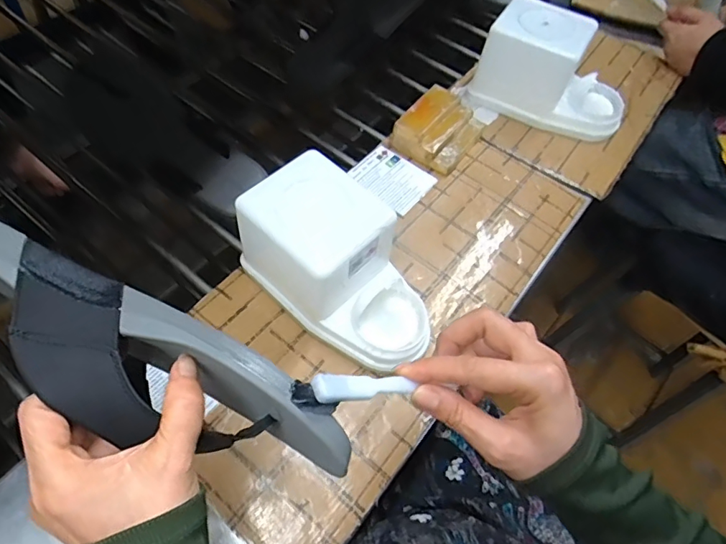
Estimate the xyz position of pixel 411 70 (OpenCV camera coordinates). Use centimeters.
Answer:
(7.8, -33.2, 81.1)

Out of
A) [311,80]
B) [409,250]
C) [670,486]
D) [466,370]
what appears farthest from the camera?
[670,486]

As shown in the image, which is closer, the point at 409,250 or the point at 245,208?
the point at 245,208

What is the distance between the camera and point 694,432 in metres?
1.266

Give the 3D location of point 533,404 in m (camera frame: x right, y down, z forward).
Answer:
(0.090, 0.071, 0.272)

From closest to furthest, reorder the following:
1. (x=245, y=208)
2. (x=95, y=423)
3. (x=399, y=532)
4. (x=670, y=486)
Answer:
1. (x=95, y=423)
2. (x=245, y=208)
3. (x=399, y=532)
4. (x=670, y=486)

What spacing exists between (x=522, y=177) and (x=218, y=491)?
47.1 centimetres

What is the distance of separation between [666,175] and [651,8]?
10.03 inches

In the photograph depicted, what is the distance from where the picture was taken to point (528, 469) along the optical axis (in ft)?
0.887

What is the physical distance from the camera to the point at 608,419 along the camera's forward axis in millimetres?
1335

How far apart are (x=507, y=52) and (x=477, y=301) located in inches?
12.69

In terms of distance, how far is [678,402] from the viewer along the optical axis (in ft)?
3.615

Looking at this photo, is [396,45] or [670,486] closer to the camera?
[396,45]

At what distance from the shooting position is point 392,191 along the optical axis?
56.8 cm

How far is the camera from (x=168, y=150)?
1.853 ft

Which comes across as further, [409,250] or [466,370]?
[409,250]

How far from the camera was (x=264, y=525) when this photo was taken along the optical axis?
0.379 meters

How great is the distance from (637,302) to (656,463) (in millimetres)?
408

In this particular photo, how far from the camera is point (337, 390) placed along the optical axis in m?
0.246

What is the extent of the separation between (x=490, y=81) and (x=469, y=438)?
1.696ft

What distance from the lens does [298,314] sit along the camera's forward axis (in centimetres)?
45.6

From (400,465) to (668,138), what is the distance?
0.679 meters

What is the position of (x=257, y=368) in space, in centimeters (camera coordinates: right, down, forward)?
(-5.4, 4.9, 24.7)
